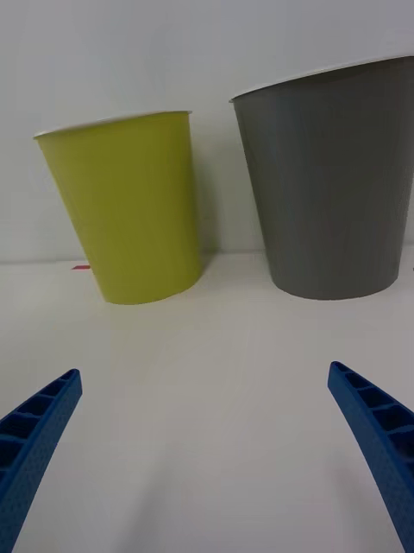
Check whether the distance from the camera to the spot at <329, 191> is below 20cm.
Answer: No.
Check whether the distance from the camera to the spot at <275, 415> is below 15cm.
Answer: No.
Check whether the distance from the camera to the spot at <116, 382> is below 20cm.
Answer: No.
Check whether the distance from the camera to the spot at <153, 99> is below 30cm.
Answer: No.
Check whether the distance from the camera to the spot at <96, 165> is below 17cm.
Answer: No.
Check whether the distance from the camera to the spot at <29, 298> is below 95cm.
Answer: Yes.
